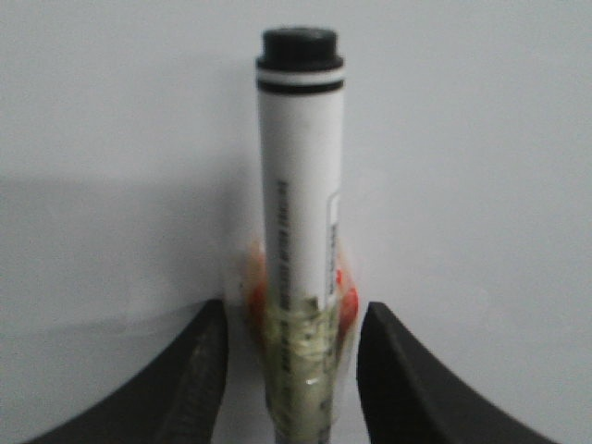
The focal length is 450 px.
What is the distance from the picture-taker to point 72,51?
96mm

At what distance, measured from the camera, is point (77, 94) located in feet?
0.324

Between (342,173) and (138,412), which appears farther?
(342,173)

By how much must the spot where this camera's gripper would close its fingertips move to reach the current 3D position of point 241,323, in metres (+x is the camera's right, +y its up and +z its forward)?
(-0.015, 0.000, 0.009)

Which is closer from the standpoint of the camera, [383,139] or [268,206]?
[268,206]

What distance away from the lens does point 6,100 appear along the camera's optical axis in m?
0.097

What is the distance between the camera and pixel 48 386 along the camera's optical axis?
124 mm

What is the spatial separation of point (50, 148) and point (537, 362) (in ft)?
0.530

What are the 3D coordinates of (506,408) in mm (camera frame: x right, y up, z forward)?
(74, -73, 163)

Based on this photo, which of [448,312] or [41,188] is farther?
[448,312]

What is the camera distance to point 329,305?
97 mm

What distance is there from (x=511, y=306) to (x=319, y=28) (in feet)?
0.359

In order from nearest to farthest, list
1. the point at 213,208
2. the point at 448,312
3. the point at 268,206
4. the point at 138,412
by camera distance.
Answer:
the point at 138,412, the point at 268,206, the point at 213,208, the point at 448,312

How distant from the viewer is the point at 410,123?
116 mm

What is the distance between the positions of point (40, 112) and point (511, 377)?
0.162 metres

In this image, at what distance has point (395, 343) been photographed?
9.0 centimetres

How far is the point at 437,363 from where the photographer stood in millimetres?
86

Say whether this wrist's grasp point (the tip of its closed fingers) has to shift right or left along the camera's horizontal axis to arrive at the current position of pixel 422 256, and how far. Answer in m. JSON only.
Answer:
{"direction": "right", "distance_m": 0.036}

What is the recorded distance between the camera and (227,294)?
0.403 ft

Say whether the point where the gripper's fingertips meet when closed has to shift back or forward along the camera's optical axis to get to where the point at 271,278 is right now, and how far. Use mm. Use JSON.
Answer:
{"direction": "back", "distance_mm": 21}

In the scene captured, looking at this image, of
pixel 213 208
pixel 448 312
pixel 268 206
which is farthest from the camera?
pixel 448 312

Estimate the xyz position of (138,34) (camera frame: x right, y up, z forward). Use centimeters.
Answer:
(-3.3, 3.6, 9.7)

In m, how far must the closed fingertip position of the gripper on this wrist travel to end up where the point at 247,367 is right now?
0.023

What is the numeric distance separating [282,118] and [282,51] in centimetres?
1.1

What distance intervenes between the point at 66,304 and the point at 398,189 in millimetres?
90

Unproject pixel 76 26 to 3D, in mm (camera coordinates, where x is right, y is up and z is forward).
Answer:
(-45, 37, 95)

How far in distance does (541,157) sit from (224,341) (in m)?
0.097
